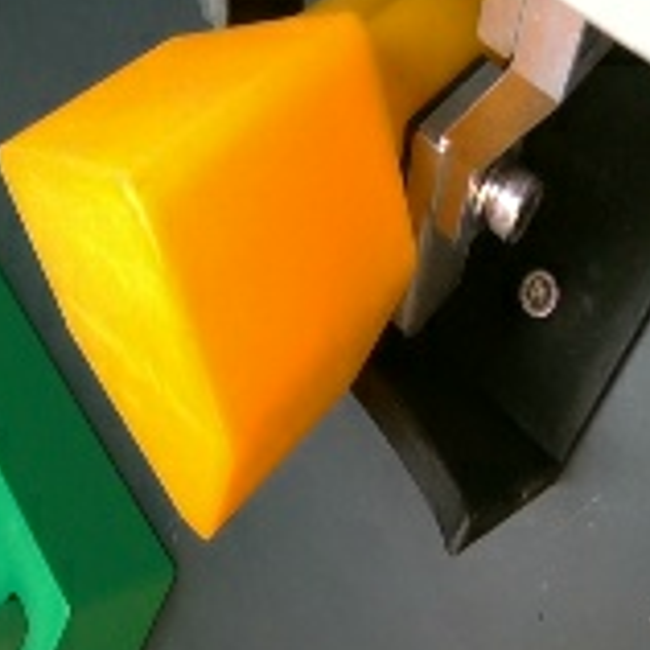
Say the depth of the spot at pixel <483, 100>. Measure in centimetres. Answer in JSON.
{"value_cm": 12.2}
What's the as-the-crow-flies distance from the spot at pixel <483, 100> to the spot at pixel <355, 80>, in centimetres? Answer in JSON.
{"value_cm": 2.7}
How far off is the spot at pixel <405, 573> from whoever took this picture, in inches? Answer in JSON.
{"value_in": 7.7}
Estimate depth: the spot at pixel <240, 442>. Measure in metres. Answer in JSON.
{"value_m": 0.098}
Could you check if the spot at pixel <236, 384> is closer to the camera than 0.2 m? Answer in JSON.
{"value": true}
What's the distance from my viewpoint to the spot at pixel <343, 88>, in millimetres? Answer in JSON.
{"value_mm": 109}
